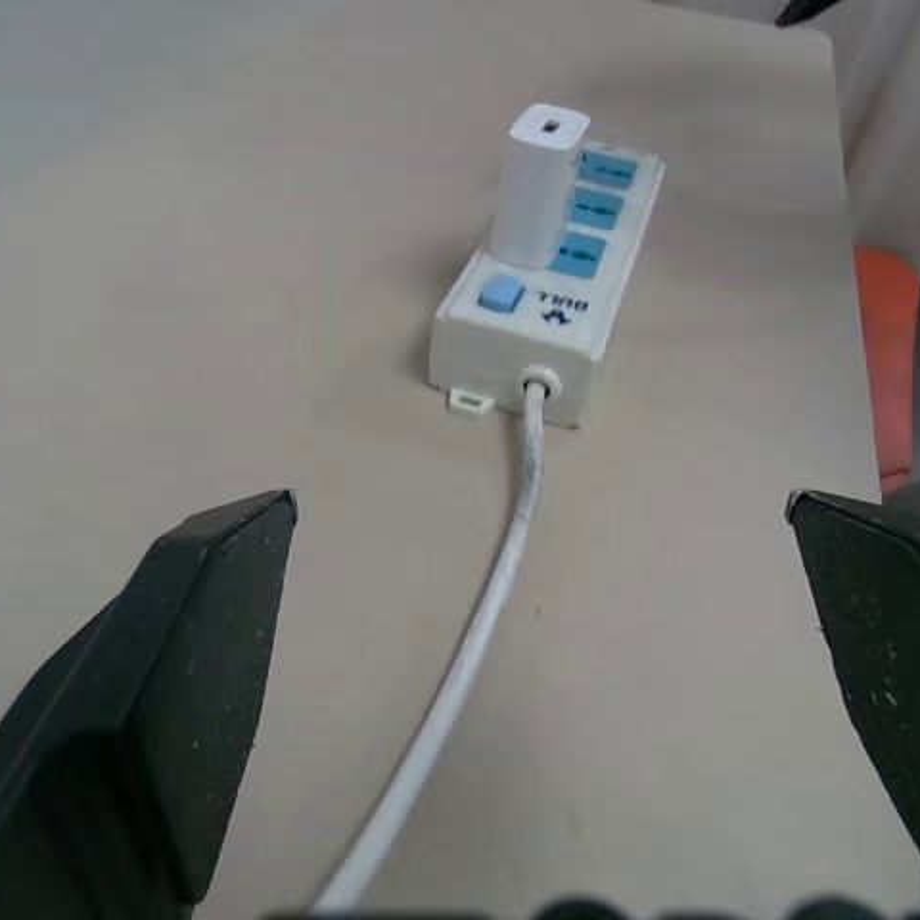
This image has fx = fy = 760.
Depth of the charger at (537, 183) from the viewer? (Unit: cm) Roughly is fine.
Around 24 cm.
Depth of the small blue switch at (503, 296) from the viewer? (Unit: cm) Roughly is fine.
Around 24 cm.
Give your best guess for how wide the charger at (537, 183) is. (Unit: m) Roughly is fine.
I'd say 0.02 m.
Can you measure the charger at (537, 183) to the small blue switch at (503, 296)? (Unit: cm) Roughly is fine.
My estimate is 4 cm.
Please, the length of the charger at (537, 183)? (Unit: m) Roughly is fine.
Around 0.05 m long.
